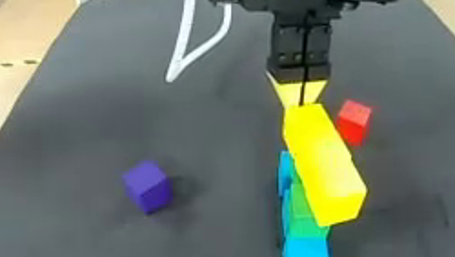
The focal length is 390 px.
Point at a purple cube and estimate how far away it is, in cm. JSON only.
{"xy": [148, 185], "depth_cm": 33.0}
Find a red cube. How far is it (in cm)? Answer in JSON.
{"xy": [353, 113], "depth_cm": 37.7}
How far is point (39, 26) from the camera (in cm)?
238.6
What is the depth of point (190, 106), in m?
0.445
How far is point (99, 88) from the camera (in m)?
0.487
